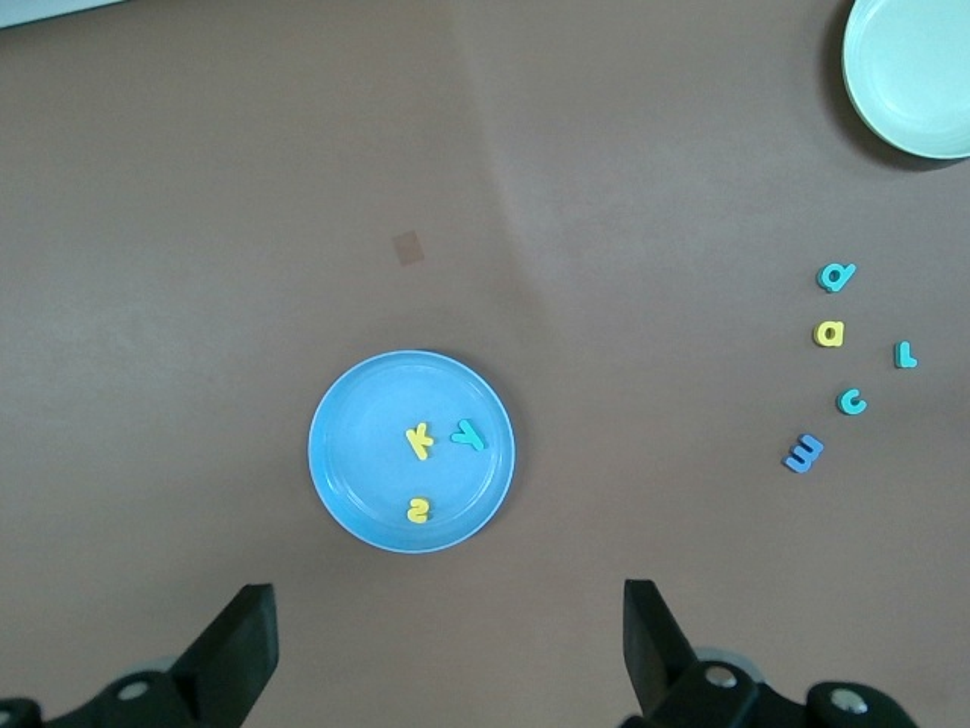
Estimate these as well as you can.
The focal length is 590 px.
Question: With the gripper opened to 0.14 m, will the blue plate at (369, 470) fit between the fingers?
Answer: Nope.

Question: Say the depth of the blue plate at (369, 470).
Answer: 0.584 m.

